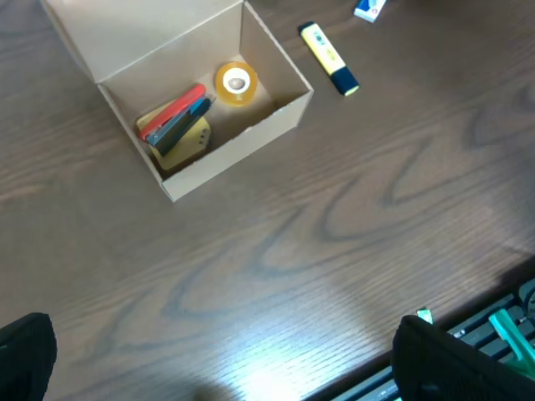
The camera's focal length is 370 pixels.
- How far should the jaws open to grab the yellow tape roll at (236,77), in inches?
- 2.3 inches
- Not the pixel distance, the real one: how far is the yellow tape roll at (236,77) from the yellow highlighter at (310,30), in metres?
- 0.124 metres
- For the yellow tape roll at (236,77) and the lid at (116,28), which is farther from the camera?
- The yellow tape roll
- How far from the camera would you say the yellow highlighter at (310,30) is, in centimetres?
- 49.9 centimetres
